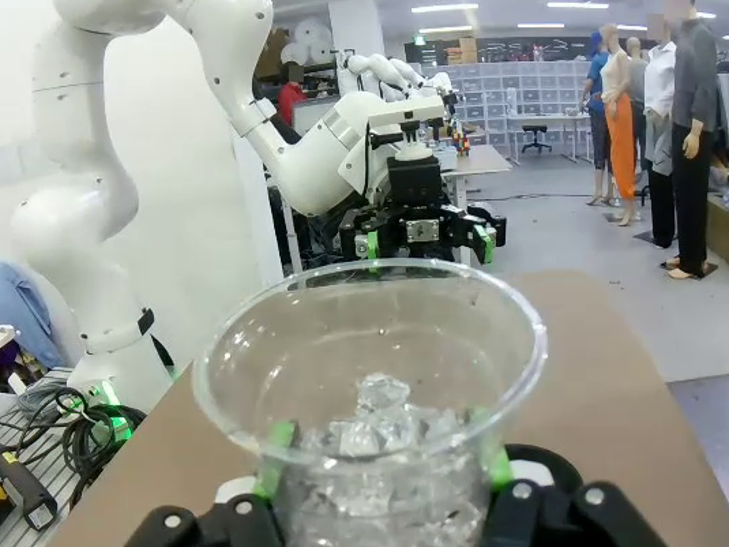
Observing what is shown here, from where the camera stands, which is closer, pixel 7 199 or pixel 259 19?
pixel 259 19

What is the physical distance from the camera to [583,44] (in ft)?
16.391

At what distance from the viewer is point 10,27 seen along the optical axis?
58.74 inches

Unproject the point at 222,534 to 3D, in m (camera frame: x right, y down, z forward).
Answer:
(-0.031, 0.058, 0.095)

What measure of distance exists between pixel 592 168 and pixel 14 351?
233.79 inches

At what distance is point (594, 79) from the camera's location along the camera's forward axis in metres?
3.849

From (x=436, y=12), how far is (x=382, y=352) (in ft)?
18.800

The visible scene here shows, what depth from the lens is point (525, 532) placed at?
87mm

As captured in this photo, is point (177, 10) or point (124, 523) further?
point (177, 10)

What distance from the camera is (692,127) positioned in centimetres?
233.1

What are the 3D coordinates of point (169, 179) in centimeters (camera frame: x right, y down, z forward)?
(-69.4, -34.0, 162.9)

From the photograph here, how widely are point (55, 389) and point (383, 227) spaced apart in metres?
0.771

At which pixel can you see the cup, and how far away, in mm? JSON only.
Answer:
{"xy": [374, 352], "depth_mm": 155}

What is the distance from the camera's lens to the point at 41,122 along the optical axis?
53.7 centimetres

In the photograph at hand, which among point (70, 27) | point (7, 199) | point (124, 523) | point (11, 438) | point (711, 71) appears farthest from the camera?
point (711, 71)

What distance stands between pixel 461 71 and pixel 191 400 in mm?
5463

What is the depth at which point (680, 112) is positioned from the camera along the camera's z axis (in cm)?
243.0

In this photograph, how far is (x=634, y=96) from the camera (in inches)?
138.53
